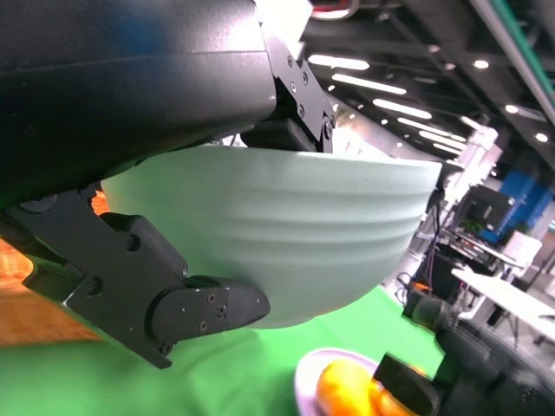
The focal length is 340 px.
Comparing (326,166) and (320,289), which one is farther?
(320,289)

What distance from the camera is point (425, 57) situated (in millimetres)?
4372

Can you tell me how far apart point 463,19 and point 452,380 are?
4049 millimetres

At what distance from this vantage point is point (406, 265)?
273.5 cm

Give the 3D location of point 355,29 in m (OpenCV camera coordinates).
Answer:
(0.925, -2.308, 4.358)

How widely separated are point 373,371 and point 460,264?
290.0 cm

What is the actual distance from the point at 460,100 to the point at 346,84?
1.767 metres

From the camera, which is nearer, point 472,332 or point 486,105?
point 472,332

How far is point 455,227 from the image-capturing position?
3.117 metres

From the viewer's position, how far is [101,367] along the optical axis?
292 millimetres

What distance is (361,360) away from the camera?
1.440ft

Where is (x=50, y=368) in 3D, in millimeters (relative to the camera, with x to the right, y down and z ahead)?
(-188, 130, 271)

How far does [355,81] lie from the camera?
5423mm

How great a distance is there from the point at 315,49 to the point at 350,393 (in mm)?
5908

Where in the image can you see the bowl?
(286, 234)

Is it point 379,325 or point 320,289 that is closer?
point 320,289

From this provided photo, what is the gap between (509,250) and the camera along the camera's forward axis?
4.266 m

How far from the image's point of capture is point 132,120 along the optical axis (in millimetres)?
67
